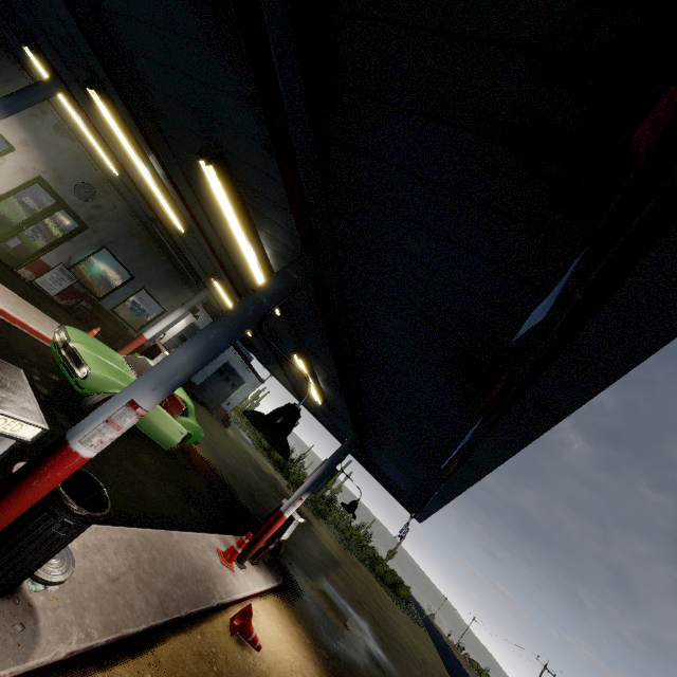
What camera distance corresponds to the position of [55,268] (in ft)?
37.0

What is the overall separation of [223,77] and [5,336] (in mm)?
7493

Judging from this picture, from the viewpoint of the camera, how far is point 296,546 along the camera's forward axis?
49.2 ft

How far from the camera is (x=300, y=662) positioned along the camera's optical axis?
6.80 m

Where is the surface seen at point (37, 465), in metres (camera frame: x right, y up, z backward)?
(-2.22, -0.94, -2.50)

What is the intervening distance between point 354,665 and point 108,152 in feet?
51.0

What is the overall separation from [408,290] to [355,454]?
33.5 ft

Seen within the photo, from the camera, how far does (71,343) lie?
7117mm

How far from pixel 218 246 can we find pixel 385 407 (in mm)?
4418

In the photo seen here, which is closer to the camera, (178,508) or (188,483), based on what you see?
(178,508)

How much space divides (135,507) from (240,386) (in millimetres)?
19166

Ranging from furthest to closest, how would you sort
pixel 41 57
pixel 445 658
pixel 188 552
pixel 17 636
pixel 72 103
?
pixel 445 658 → pixel 72 103 → pixel 41 57 → pixel 188 552 → pixel 17 636

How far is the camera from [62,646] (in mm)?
2980

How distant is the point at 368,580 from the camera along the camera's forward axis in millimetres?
31844

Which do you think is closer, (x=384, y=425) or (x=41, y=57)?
(x=384, y=425)

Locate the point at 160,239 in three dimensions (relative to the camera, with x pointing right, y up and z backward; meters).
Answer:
(-7.01, 3.89, -13.30)

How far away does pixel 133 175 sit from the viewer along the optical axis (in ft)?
26.8

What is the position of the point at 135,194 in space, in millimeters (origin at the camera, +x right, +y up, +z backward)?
(-6447, 4596, -10773)

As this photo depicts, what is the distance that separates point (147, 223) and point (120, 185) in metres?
1.56

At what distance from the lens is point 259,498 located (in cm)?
1588

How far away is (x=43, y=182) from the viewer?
10.1 metres

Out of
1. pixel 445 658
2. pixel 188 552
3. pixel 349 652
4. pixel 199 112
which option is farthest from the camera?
pixel 445 658

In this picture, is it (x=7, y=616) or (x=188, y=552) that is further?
(x=188, y=552)
